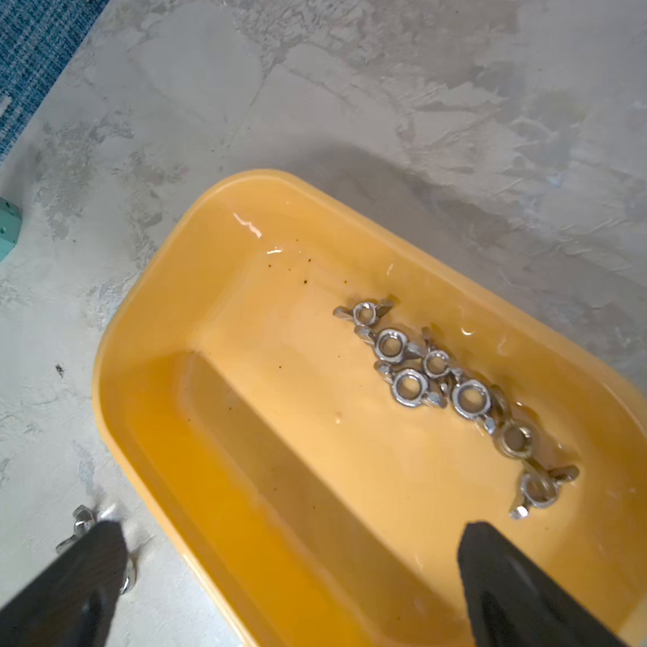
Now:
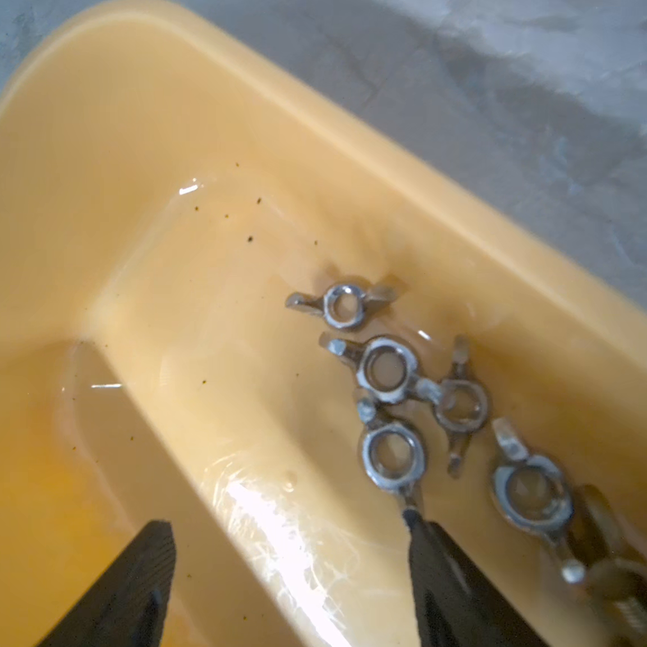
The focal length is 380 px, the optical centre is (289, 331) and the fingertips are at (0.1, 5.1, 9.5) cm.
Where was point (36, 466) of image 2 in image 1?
[172, 427]
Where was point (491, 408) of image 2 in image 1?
[449, 360]
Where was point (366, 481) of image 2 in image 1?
[394, 405]
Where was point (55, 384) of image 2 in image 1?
[174, 380]
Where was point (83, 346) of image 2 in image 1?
[192, 354]
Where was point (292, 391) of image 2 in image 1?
[335, 365]
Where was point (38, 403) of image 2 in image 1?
[167, 391]
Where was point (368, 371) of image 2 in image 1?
[381, 347]
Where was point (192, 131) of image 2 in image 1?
[273, 224]
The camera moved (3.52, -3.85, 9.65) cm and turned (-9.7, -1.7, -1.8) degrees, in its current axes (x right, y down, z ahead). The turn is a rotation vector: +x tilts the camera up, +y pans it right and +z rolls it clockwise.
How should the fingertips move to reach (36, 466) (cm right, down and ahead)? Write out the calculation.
In image 1: (172, 427)
Lens distortion: small
Corrected for the turn = (172, 427) rotated by (9.7, 1.7, 1.8) degrees = (185, 357)
Disparity in x = 185 - 36 = 149 px
Pixels from centre = 185 - 289 = -104 px
Depth = (focal length × move right - pixels from centre × move ahead) / disparity = (380 × 3.52 - (-104) × 9.65) / 149 = (1337.6 - (-1003.6)) / 149 = 2341.2 / 149 = 15.7 cm
Right of the camera ≈ -10.5 cm
Down from the camera ≈ 5.2 cm
From the fingertips = (right, down, depth) - fingertips = (-10.5, 5.2, 15.7) - (0.1, 5.1, 9.5) = (-10.6, 0.1, 6.2) cm
Between the fingers? no
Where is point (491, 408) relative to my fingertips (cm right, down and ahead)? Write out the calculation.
In image 1: (449, 360)
Lens distortion: small
Corrected for the turn = (449, 360) rotated by (9.7, 1.7, 1.8) degrees = (463, 301)
Disparity in y = 301 - 408 = -107 px
Pixels from centre = 301 - 331 = -30 px
Depth = (focal length × move down - pixels from centre × move ahead) / disparity = (380 × (-3.85) - (-30) × 9.65) / (-107) = (-1463 - (-289.5)) / (-107) = -1173.5 / (-107) = 11.0 cm
Right of the camera = (x - centre x) × depth / focal length = (491 - 289) × 11.0 / 380 = 5.8 cm
Down from the camera = (y - centre y) × depth / focal length = (408 - 331) × 11.0 / 380 = 2.2 cm
From the fingertips = (right, down, depth) - fingertips = (5.8, 2.2, 11.0) - (0.1, 5.1, 9.5) = (5.7, -2.9, 1.5) cm
Between the fingers? no
